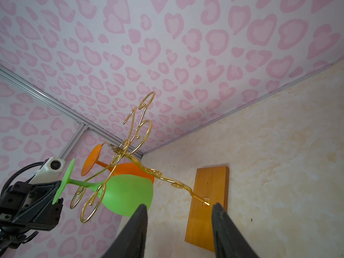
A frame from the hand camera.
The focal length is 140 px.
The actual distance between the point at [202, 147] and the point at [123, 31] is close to four hundred eighty-four millimetres.
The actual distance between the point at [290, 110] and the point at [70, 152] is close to nine hundred eighty-one millimetres.
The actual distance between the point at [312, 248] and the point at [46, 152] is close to nine hundred ninety-three millimetres.
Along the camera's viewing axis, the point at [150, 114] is seven hundred thirty-eight millimetres out.
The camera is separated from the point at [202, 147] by five hundred ninety-nine millimetres.
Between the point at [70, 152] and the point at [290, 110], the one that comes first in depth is the point at [290, 110].
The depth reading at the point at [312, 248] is two hundred forty-nine millimetres.
